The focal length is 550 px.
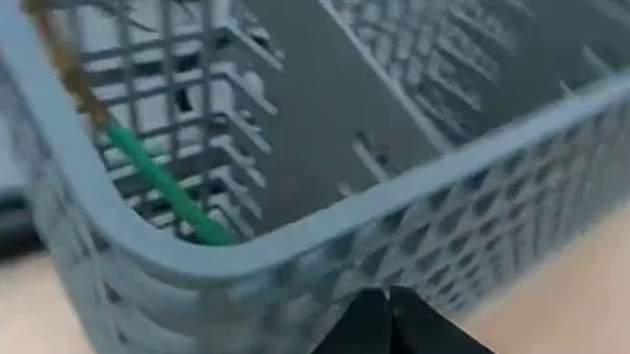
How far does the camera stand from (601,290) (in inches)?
9.61

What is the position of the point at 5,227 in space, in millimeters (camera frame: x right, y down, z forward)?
(-111, 18, 202)

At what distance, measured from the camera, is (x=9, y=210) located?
207mm

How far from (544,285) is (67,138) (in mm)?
216

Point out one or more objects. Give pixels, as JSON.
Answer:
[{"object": "teal handle", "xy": [159, 181]}]

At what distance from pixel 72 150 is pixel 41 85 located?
13 mm

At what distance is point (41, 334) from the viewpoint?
19.2 centimetres

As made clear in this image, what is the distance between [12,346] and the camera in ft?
0.614

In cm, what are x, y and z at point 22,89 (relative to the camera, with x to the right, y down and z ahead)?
(-4.5, -1.3, 8.8)

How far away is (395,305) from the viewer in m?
0.094

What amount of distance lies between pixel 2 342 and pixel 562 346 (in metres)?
0.212

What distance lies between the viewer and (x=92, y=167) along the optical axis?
0.275 ft

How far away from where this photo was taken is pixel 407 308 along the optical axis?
0.303 feet

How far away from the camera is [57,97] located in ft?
0.291
